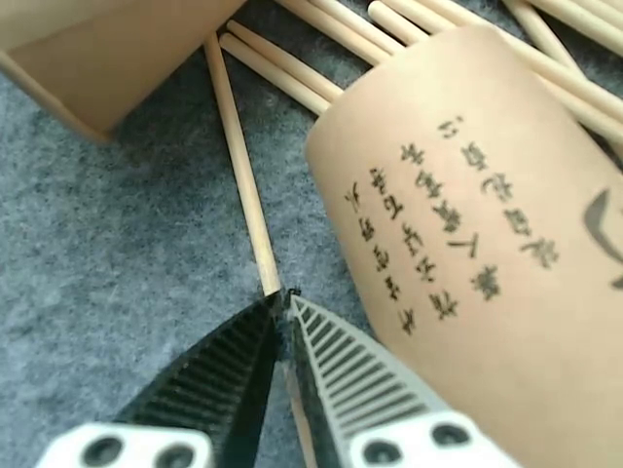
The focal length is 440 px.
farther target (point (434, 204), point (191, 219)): Point (191, 219).
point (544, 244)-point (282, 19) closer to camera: Point (544, 244).
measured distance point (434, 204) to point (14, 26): 8.9 cm.
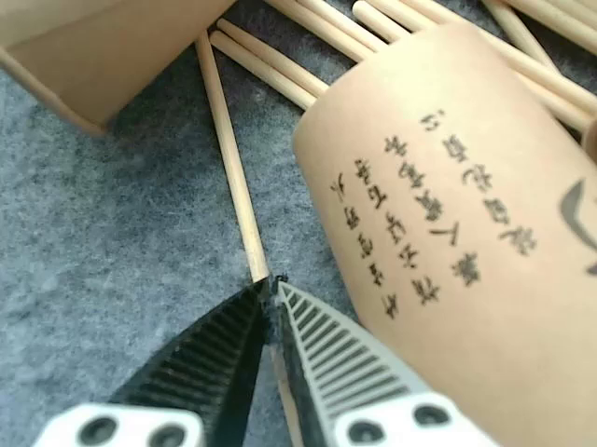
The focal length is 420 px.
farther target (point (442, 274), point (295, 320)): Point (295, 320).
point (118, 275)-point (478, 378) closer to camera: Point (478, 378).
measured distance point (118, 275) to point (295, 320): 6.9 cm.
